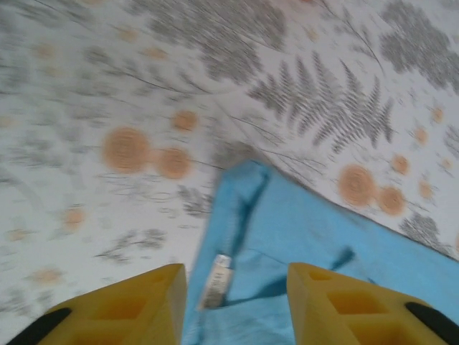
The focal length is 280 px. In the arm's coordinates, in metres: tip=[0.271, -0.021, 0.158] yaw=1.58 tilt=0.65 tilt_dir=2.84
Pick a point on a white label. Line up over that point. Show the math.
White label: pixel (219, 279)
Spot straight below the gripper: (197, 242)
Offset right in the image ≈ 0.018 m
Offset up in the image ≈ -0.031 m
Image right, in the arm's axes = (cos(yaw), sin(yaw)) = (cos(1.58), sin(1.58)) = (-0.009, 1.000)
Image up, in the arm's axes = (-sin(yaw), cos(yaw)) = (-1.000, -0.009)
Move = offset right × image right + offset up × image up = 0.018 × (-0.009, 1.000) + (-0.031) × (-1.000, -0.009) = (0.031, 0.018) m
Target = tip + move = (0.271, -0.021) + (0.031, 0.018) = (0.302, -0.003) m
Length of the move = √(0.031² + 0.018²) = 0.036 m
Already lined up (within 0.02 m)? 0.036 ≥ 0.02, so no
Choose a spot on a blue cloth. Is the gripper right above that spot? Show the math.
Blue cloth: pixel (268, 223)
Spot straight below the gripper: (197, 242)
Offset right in the image ≈ 0.058 m
Offset up in the image ≈ 0.015 m
Image right, in the arm's axes = (cos(yaw), sin(yaw)) = (cos(1.58), sin(1.58)) = (-0.009, 1.000)
Image up, in the arm's axes = (-sin(yaw), cos(yaw)) = (-1.000, -0.009)
Move = offset right × image right + offset up × image up = 0.058 × (-0.009, 1.000) + 0.015 × (-1.000, -0.009) = (-0.016, 0.058) m
Target = tip + move = (0.271, -0.021) + (-0.016, 0.058) = (0.255, 0.037) m
Length of the move = √((-0.016)² + 0.058²) = 0.060 m
Lined up (within 0.02 m)? 0.060 ≥ 0.02, so no
